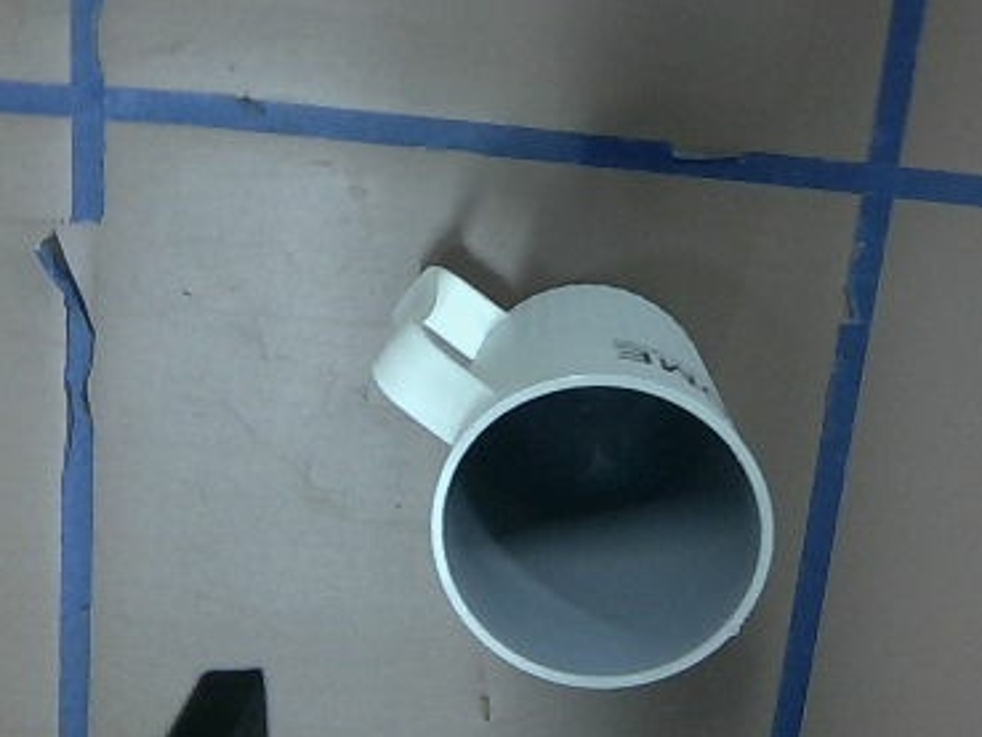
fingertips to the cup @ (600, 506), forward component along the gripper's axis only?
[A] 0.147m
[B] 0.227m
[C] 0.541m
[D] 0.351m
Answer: B
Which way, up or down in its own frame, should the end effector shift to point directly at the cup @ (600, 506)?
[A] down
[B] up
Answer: A
